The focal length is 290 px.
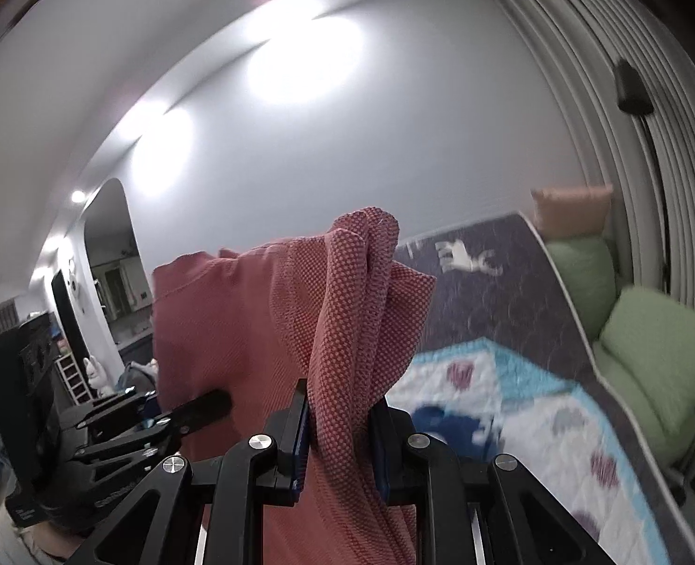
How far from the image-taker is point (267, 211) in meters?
1.408

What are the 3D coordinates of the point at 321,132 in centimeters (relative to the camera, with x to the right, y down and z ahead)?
(-11.9, -73.3, 126.5)

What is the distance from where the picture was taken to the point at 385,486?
6.3cm

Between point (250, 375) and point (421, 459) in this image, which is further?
point (250, 375)

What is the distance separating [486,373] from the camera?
2.499 feet

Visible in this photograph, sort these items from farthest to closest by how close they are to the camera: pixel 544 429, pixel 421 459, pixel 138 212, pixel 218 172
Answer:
pixel 138 212
pixel 218 172
pixel 544 429
pixel 421 459

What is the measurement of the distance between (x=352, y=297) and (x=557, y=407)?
0.755 metres

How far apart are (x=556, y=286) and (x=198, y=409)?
1.067 metres

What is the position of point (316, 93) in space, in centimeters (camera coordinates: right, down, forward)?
(-14.9, -96.1, 123.0)

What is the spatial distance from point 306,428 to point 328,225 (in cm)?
129.5

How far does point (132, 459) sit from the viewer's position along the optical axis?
8.4 centimetres

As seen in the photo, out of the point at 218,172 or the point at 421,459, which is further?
the point at 218,172

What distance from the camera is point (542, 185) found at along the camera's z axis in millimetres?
1029

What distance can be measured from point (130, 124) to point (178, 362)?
86.90 inches

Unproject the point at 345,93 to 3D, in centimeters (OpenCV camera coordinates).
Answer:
(-0.3, -93.2, 119.6)

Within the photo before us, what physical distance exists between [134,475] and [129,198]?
2.364 metres

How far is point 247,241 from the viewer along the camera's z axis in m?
1.463

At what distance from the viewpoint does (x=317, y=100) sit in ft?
4.055

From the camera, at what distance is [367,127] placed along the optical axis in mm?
1206

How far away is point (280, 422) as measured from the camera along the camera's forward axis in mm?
84

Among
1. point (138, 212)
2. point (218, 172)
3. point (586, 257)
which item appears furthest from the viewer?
point (138, 212)

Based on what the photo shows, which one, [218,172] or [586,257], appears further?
[218,172]

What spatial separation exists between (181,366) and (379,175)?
1231 millimetres
